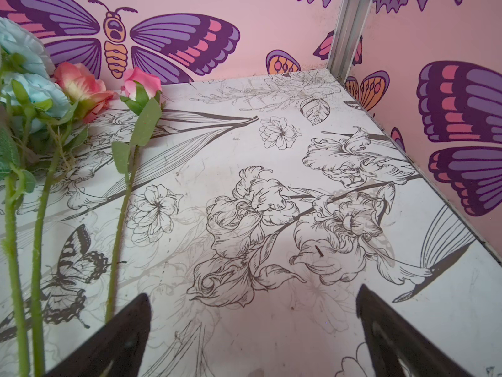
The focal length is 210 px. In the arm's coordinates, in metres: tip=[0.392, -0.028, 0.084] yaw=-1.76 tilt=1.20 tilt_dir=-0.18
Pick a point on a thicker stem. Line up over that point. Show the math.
Thicker stem: pixel (9, 242)
Spot straight below the gripper: (253, 335)
Error right in the image ≈ -0.185 m
Error up in the image ≈ 0.052 m
Image right, in the arm's axes = (cos(yaw), sin(yaw)) = (cos(-1.76), sin(-1.76)) = (-0.188, -0.982)
Image up, in the arm's axes = (-sin(yaw), cos(yaw)) = (0.982, -0.188)
Move = error right × image right + error up × image up = -0.185 × (-0.188, -0.982) + 0.052 × (0.982, -0.188) = (0.086, 0.172) m
New position = tip + move = (0.392, -0.028) + (0.086, 0.172) = (0.478, 0.144) m
Length of the move = √(0.086² + 0.172²) = 0.192 m
Lined up already (within 0.02 m)? 0.192 ≥ 0.02, so no
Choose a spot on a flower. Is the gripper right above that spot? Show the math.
Flower: pixel (279, 134)
Spot straight below the gripper: (253, 335)
Error right in the image ≈ 0.036 m
Error up in the image ≈ 0.211 m
Image right, in the arm's axes = (cos(yaw), sin(yaw)) = (cos(-1.76), sin(-1.76)) = (-0.188, -0.982)
Image up, in the arm's axes = (-sin(yaw), cos(yaw)) = (0.982, -0.188)
Move = error right × image right + error up × image up = 0.036 × (-0.188, -0.982) + 0.211 × (0.982, -0.188) = (0.200, -0.075) m
New position = tip + move = (0.392, -0.028) + (0.200, -0.075) = (0.592, -0.103) m
Length of the move = √(0.200² + (-0.075)²) = 0.214 m
Lined up (within 0.02 m)? 0.214 ≥ 0.02, so no
